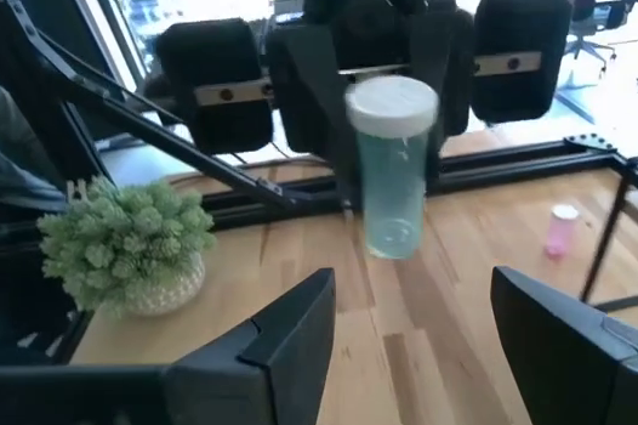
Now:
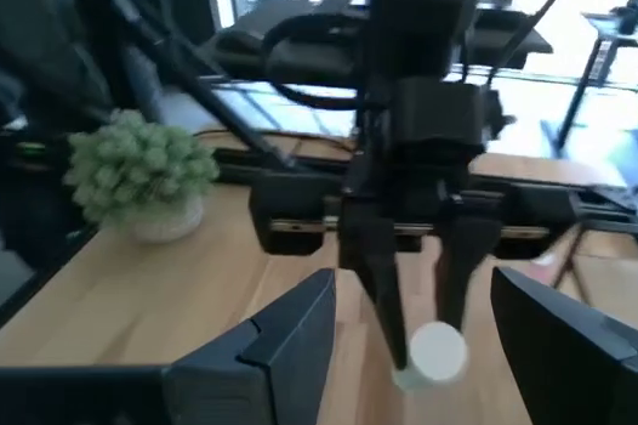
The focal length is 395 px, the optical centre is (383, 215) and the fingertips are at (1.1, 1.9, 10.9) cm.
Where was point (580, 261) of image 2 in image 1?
[632, 198]
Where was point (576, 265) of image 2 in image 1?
[629, 203]
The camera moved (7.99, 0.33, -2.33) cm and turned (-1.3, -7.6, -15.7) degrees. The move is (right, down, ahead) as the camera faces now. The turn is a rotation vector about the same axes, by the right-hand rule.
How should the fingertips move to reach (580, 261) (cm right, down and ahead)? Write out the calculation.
In image 1: (632, 198)
Lens distortion: small
Corrected for the turn = (632, 198) rotated by (1.3, 7.6, 15.7) degrees = (707, 269)
Disparity in x = 707 - 580 = 127 px
Pixels from centre = 707 - 383 = 324 px
Depth = (focal length * move right - pixels from centre * move ahead) / disparity = (395 * 7.99 - 324 * (-2.33)) / 127 = (3156.05 - (-754.92)) / 127 = 3910.97 / 127 = 30.8 cm
Right of the camera = (x - centre x) * depth / focal length = (580 - 383) * 30.8 / 395 = 15.4 cm
Down from the camera = (y - centre y) * depth / focal length = (261 - 215) * 30.8 / 395 = 3.6 cm
From the fingertips = (right, down, depth) - fingertips = (15.4, 3.6, 30.8) - (1.1, 1.9, 10.9) = (14.3, 1.7, 19.9) cm
If I closed now, would that point be between the fingertips? no
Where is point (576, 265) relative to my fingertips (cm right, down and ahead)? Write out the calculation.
In image 1: (629, 203)
Lens distortion: small
Corrected for the turn = (629, 203) rotated by (1.3, 7.6, 15.7) degrees = (702, 274)
Disparity in x = 702 - 576 = 126 px
Pixels from centre = 702 - 383 = 319 px
Depth = (focal length * move right - pixels from centre * move ahead) / disparity = (395 * 7.99 - 319 * (-2.33)) / 126 = (3156.05 - (-743.27)) / 126 = 3899.32 / 126 = 30.9 cm
Right of the camera ≈ 15.3 cm
Down from the camera ≈ 3.9 cm
From the fingertips = (right, down, depth) - fingertips = (15.3, 3.9, 30.9) - (1.1, 1.9, 10.9) = (14.2, 2.0, 20.0) cm
If I closed now, would that point be between the fingertips? no
